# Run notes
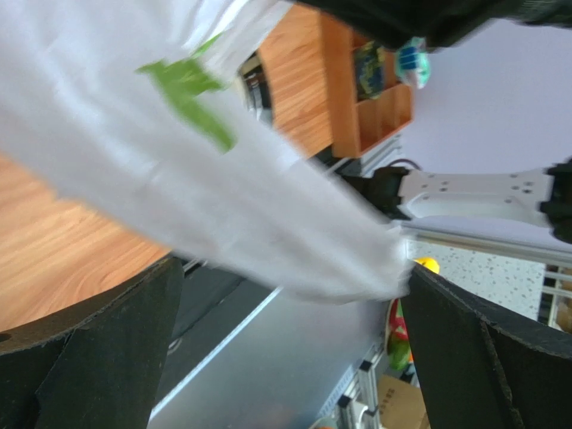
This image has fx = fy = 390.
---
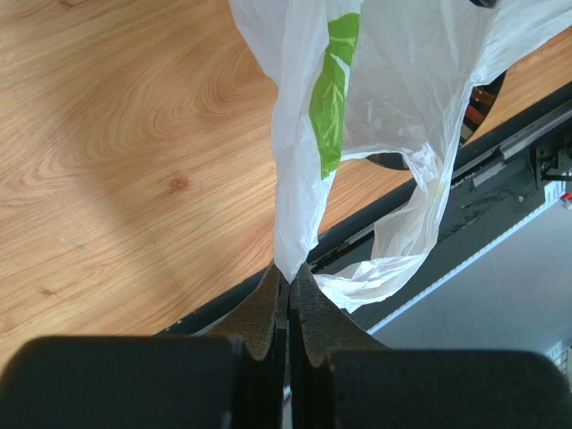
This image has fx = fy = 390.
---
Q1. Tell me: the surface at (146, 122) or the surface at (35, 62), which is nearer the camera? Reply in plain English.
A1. The surface at (35, 62) is nearer the lens.

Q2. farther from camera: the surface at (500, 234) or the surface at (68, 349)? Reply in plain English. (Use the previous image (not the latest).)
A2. It's the surface at (500, 234).

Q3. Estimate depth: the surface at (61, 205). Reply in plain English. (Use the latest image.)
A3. I'd say 28.6 centimetres.

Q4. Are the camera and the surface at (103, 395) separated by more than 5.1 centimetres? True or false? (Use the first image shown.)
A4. true

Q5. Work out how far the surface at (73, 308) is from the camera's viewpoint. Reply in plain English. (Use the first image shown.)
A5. Roughly 9.4 centimetres from the viewpoint.

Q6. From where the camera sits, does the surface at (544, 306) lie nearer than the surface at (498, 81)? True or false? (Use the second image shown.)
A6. false

